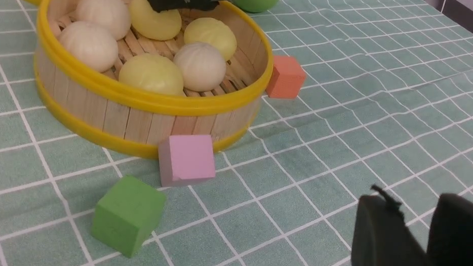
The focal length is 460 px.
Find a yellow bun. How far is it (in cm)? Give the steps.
Location: (158, 25)
Endpoints: (129, 7), (179, 32)
Apparent size = √((179 − 129)² + (32 − 7)²) = 56 px
Actual size ≈ 5.6 cm
Depth = focal length × actual size / apparent size = 460 × 5.6 / 56 = 46.0 cm
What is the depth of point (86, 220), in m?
0.33
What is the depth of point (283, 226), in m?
0.38
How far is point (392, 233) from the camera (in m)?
0.10
